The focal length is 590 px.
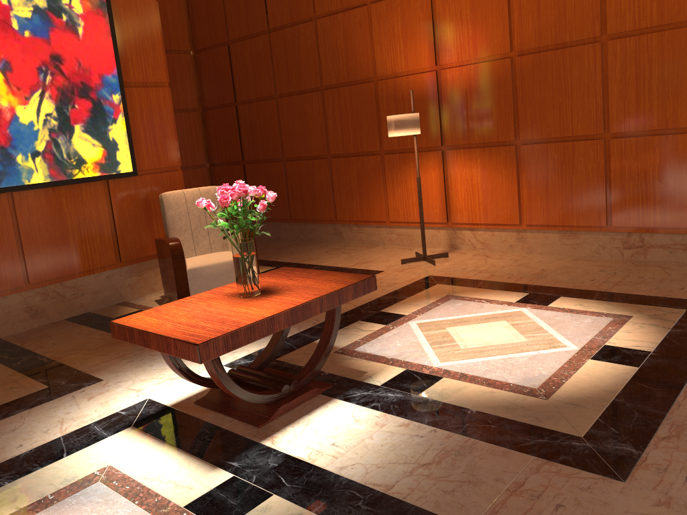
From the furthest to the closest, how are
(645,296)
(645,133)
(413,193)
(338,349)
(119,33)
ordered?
(413,193)
(119,33)
(645,133)
(645,296)
(338,349)

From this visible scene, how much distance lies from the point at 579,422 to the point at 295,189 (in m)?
5.53

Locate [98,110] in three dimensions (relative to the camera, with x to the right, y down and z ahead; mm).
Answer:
(-2110, -1060, 5131)

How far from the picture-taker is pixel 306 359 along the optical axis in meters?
3.57

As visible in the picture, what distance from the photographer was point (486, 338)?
3603 mm

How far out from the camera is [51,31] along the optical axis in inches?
190

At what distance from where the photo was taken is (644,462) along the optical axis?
7.21 ft

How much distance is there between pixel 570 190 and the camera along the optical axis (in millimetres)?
5315

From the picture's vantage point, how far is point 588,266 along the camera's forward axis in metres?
5.04

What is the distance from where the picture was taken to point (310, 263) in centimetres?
629

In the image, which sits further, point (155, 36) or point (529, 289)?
point (155, 36)

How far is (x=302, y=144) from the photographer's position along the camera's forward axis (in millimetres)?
7388

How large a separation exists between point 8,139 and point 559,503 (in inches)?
178

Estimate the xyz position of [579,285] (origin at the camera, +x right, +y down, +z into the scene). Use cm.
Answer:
(179, 40, 450)

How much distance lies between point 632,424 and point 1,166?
4.56m

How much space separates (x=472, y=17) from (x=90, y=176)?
12.3 feet

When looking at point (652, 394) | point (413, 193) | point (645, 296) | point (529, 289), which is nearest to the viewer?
point (652, 394)

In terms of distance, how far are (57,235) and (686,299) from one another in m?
4.79

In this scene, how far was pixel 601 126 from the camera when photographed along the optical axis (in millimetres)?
5041

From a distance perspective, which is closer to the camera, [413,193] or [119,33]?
[119,33]

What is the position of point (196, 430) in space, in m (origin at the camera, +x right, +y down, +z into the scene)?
(-0.70, 0.93, 2.81)

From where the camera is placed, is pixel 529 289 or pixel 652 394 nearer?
pixel 652 394

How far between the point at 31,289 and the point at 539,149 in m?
4.54
